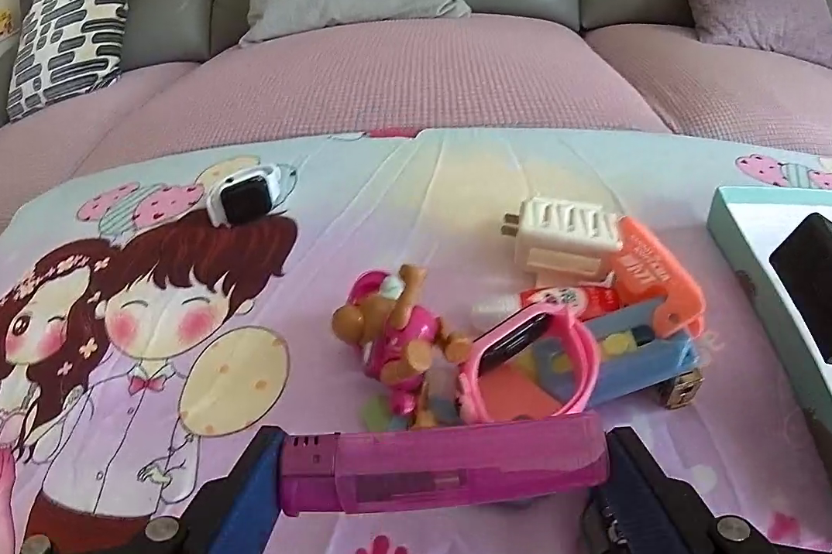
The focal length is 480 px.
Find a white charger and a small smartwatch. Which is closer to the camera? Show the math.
White charger: pixel (564, 239), depth ≈ 22.0 cm
Small smartwatch: pixel (247, 197), depth ≈ 30.2 cm
Comparison: 22.0 < 30.2
Closer to the camera: white charger
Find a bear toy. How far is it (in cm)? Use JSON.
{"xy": [394, 333], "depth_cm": 18.7}
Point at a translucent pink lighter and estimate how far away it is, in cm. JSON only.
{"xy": [440, 463], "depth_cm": 10.5}
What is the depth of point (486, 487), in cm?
10.4
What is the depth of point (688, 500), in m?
0.076
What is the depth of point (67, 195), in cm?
37.3
